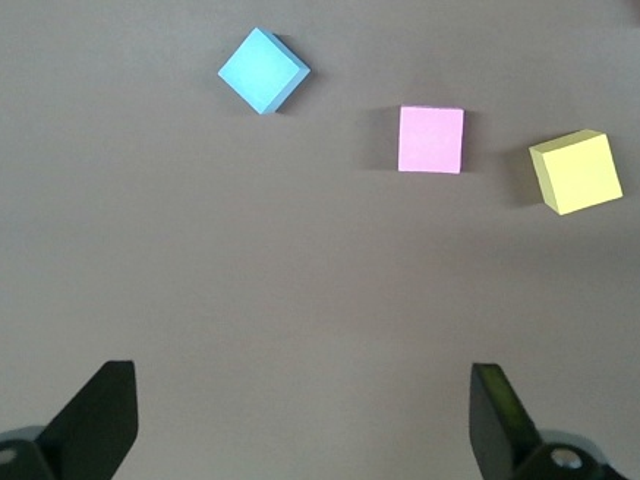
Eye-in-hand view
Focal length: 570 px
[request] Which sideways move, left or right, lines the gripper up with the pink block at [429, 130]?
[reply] right
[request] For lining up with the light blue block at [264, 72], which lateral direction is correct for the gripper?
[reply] left
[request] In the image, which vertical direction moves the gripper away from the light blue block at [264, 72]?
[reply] down
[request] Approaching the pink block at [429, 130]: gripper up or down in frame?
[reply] up
